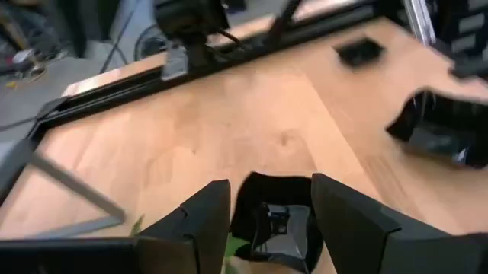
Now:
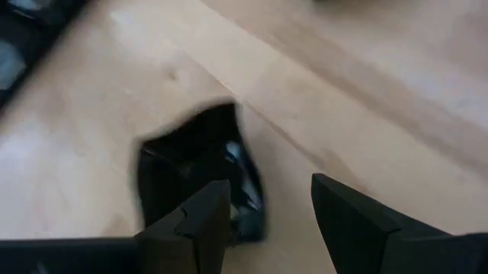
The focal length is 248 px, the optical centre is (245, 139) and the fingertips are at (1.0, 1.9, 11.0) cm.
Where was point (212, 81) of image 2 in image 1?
[310, 162]
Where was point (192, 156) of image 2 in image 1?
[278, 201]
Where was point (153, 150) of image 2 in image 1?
[254, 180]
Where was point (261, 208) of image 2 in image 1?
[307, 262]
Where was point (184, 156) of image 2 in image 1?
[273, 199]
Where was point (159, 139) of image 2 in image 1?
[261, 175]
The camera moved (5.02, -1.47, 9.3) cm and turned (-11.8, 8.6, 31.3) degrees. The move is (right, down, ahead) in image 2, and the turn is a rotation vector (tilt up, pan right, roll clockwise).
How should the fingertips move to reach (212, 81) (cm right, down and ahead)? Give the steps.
Same point in image 1: (310, 162)
Lens distortion: small
Without the rotation = (310, 162) rotated by (11.8, -8.6, -31.3) degrees = (263, 86)
Shift in x = 263 − 212 = 51 px
Pixels from centre = 263 − 245 = 18 px
Depth = (focal length × move right − pixels from centre × move ahead) / shift = (248 × 5.02 − 18 × 9.3) / 51 = (1244.96 − 167.4) / 51 = 1077.56 / 51 = 21.1 cm
Right of the camera = (x − centre x) × depth / focal length = (212 − 245) × 21.1 / 248 = -2.8 cm
Down from the camera = (y − centre y) × depth / focal length = (81 − 139) × 21.1 / 248 = -4.9 cm
Offset = (right, down, depth) − fingertips = (-2.8, -4.9, 21.1) − (1.0, 1.9, 11.0) = (-3.8, -6.8, 10.1) cm
Between the fingers? no
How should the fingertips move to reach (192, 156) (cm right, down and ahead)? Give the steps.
Same point in image 1: (278, 201)
Lens distortion: small
Without the rotation = (278, 201) rotated by (11.8, -8.6, -31.3) degrees = (255, 135)
Shift in x = 255 − 192 = 63 px
Pixels from centre = 255 − 245 = 10 px
Depth = (focal length × move right − pixels from centre × move ahead) / shift = (248 × 5.02 − 10 × 9.3) / 63 = (1244.96 − 93) / 63 = 1151.96 / 63 = 18.3 cm
Right of the camera = (x − centre x) × depth / focal length = (192 − 245) × 18.3 / 248 = -3.9 cm
Down from the camera = (y − centre y) × depth / focal length = (156 − 139) × 18.3 / 248 = 1.3 cm
Offset = (right, down, depth) − fingertips = (-3.9, 1.3, 18.3) − (1.0, 1.9, 11.0) = (-4.9, -0.6, 7.3) cm
Between the fingers? no
